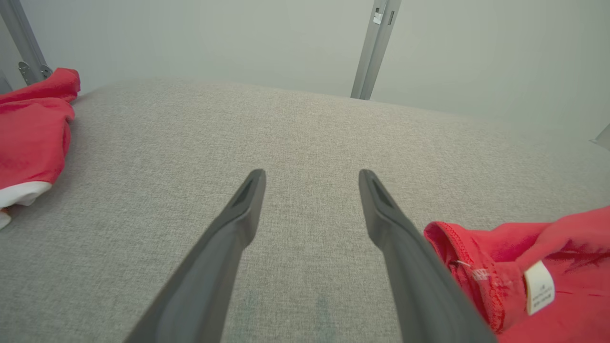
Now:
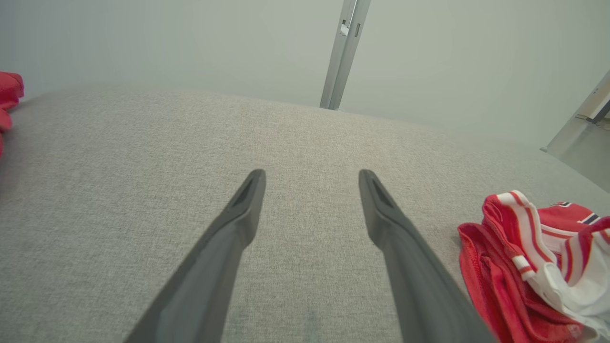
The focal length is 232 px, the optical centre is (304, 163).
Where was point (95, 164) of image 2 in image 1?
[154, 151]
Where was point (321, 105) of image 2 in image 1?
[352, 93]
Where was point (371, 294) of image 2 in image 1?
hidden
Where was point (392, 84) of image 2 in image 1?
[427, 73]
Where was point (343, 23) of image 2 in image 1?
[376, 11]
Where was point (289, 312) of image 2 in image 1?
[346, 295]
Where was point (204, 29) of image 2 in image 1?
[238, 23]
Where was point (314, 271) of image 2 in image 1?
[367, 257]
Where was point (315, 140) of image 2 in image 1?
[356, 130]
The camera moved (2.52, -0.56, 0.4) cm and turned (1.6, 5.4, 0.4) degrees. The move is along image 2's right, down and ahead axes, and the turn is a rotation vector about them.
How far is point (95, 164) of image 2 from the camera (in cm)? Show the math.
In image 1: (154, 151)
Lens distortion: too large to triangulate
Estimated depth ≈ 22.0 cm
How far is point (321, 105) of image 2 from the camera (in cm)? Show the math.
In image 1: (352, 93)
Lens distortion: small
Corrected for the turn = (352, 93) rotated by (-1.6, -5.4, -0.4) degrees = (329, 101)
Disparity in x = 329 - 321 = 8 px, too small to triangulate
Estimated depth ≈ 77.2 cm
